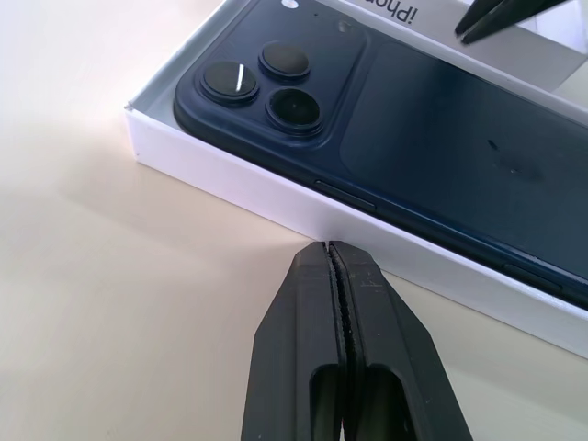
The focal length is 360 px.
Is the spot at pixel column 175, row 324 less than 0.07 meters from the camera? No.
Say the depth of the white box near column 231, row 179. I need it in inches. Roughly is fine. 4 inches.
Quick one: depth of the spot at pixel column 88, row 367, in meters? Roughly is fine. 0.08 meters.
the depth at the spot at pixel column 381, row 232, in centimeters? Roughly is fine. 9 centimeters.
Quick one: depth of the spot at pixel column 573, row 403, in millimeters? 103 millimeters.
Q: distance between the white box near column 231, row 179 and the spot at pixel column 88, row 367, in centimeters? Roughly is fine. 6 centimeters.
